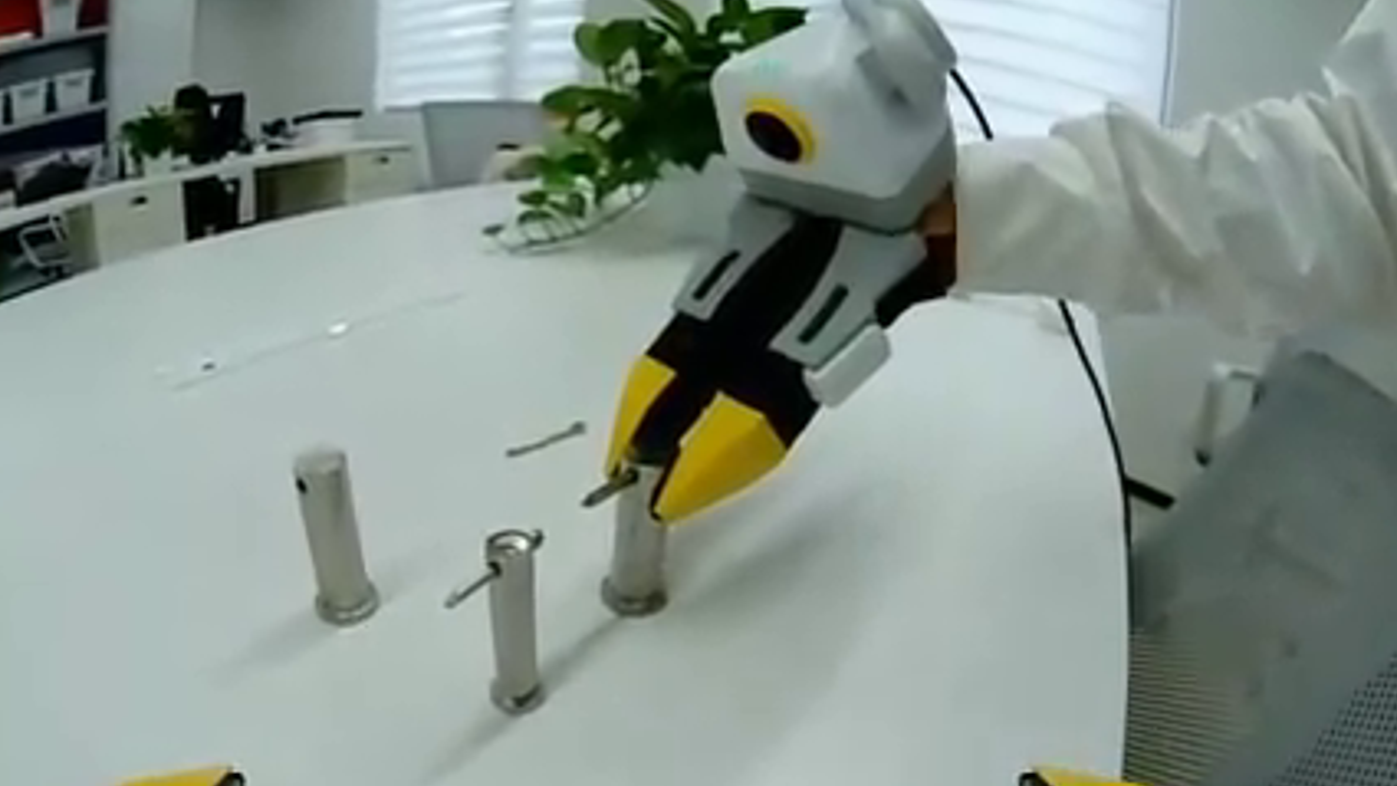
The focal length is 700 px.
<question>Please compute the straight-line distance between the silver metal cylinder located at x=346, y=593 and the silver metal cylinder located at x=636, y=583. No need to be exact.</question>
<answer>0.11 m.</answer>
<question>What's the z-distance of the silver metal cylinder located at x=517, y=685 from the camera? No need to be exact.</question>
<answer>0.22 m.</answer>
